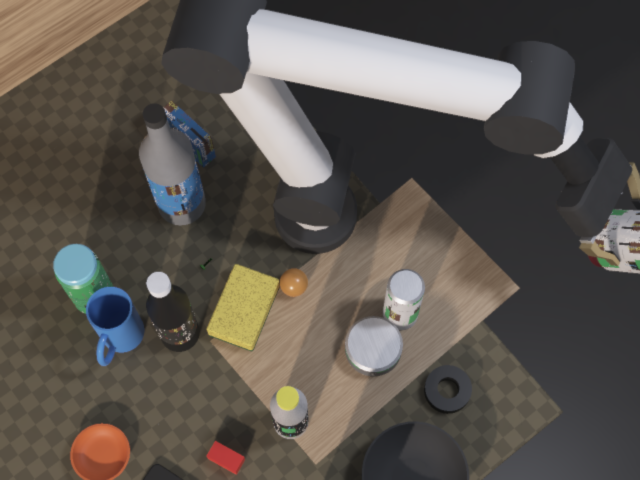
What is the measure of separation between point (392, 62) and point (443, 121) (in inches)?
60.39

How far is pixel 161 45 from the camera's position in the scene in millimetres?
1848

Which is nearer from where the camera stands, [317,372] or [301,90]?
[317,372]

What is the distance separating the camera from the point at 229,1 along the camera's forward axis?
1244 millimetres

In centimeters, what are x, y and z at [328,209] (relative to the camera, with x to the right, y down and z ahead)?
(1.2, -4.3, 155.6)

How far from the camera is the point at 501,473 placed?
248.9 cm

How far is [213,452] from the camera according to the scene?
1578mm

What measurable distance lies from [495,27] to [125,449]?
1.743 meters

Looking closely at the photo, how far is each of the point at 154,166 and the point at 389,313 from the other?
399mm

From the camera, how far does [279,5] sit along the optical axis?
2.941 meters

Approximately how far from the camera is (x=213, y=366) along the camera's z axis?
64.86 inches

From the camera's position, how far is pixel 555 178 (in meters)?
2.753

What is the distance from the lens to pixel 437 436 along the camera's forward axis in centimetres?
157.6

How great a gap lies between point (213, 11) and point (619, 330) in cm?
167.0

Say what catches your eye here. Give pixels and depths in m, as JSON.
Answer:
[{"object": "can", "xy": [373, 346], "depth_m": 1.621}, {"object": "mug", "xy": [110, 315], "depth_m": 1.670}]

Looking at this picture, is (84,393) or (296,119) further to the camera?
(84,393)

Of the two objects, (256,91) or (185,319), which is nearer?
(256,91)

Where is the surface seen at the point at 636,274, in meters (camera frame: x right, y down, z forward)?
(0.762, 0.083, 2.660)
